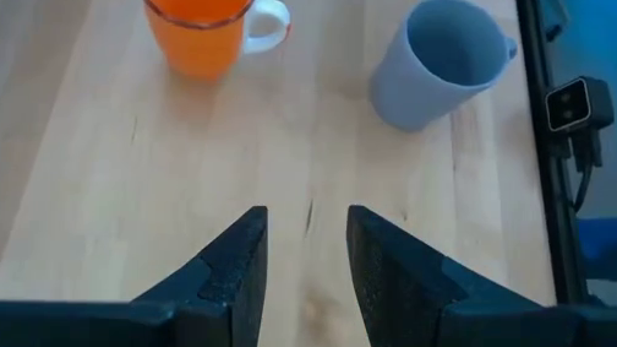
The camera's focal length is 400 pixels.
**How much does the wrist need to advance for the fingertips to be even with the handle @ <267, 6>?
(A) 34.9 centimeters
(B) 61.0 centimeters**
A

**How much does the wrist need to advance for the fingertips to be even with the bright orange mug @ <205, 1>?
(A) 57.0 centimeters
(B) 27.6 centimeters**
B

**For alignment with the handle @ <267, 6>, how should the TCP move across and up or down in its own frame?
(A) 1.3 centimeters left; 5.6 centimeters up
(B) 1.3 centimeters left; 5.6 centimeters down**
A

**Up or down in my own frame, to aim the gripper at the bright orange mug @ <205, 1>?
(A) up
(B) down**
A

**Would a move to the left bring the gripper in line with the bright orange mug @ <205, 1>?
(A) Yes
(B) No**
A

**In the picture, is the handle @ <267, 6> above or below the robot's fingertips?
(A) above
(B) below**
A

